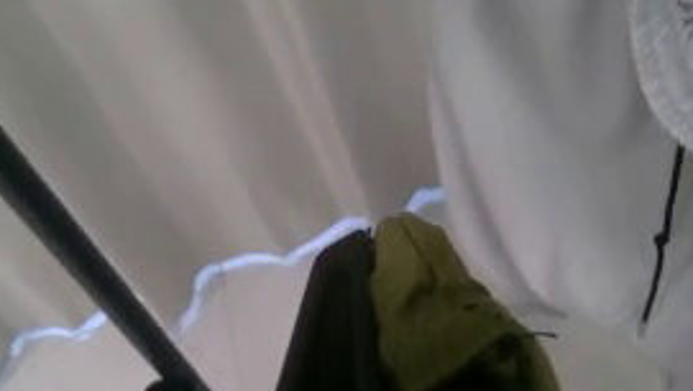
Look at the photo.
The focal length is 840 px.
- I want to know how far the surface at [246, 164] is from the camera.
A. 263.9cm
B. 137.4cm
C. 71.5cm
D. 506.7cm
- B.
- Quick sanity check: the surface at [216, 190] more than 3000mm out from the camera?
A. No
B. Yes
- A.
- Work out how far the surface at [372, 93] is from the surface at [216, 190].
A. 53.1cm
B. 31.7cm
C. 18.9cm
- B.
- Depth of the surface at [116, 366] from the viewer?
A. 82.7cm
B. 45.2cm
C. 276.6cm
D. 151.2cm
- D.
